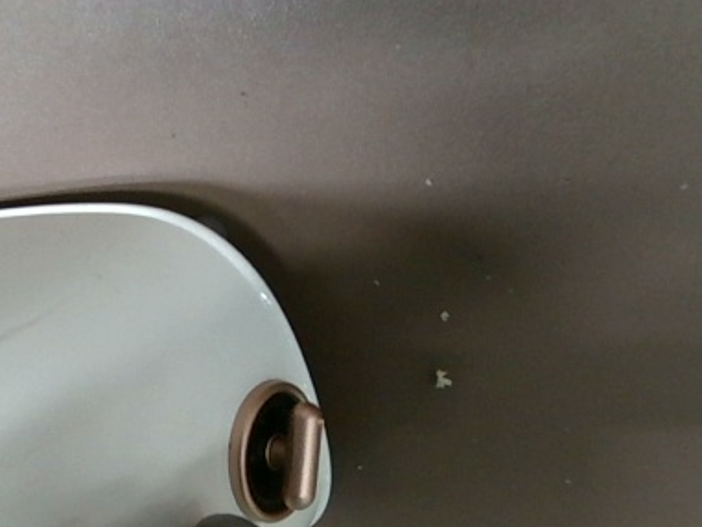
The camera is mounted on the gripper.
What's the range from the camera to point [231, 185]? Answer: Around 21.4 cm
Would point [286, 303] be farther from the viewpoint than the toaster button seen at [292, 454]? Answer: Yes
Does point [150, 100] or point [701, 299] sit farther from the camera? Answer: Point [150, 100]
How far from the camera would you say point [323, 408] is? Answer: Around 24.0 cm
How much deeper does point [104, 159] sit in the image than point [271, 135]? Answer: Around 3.0 cm
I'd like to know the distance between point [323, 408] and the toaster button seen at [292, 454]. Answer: Around 5.0 cm
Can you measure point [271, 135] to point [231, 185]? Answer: Around 2.3 cm
